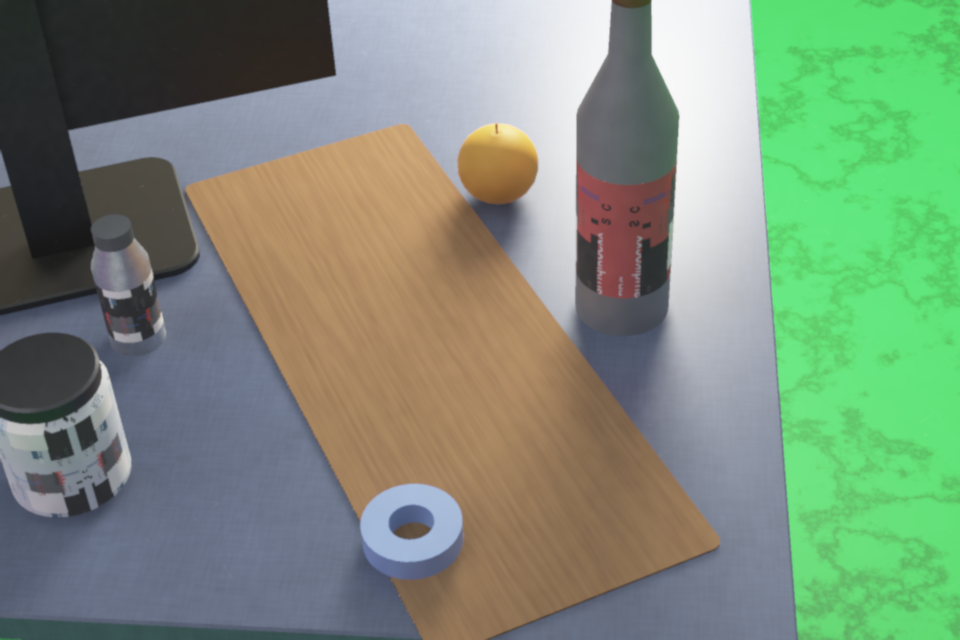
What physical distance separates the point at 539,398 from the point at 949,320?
1.184 meters

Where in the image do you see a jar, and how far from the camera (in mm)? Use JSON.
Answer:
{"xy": [59, 426], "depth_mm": 1068}

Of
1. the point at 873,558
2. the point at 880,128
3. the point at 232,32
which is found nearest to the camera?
the point at 232,32

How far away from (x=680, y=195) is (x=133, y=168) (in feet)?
1.622

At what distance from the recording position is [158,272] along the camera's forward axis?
1318 millimetres

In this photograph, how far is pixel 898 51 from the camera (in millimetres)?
2728

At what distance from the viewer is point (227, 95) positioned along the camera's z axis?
1.324m

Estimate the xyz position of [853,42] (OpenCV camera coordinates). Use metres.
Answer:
(0.655, -0.486, 2.755)

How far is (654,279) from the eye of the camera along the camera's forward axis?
1.220 m

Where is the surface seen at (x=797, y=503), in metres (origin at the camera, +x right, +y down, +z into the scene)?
(0.398, 0.230, 1.967)

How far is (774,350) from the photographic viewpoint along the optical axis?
1.232 m

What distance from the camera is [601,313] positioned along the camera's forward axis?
1.242m

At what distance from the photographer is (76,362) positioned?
42.86 inches

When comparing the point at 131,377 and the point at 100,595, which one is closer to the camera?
the point at 100,595

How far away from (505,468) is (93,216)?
1.539 ft

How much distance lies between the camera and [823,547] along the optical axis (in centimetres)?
191.3

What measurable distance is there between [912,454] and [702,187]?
0.781m

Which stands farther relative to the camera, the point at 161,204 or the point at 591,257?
the point at 161,204
